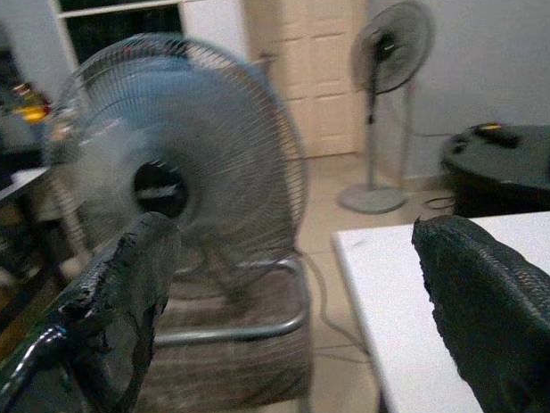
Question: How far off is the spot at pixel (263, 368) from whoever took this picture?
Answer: Around 0.578 m.

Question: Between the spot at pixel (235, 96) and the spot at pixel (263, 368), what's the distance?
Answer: I'd say 0.421 m.

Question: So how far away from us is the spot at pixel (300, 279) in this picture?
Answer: 0.672 m.

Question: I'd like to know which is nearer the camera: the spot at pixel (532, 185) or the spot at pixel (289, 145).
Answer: The spot at pixel (289, 145) sits closer.

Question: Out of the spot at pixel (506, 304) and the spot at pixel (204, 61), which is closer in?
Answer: The spot at pixel (506, 304), I think.

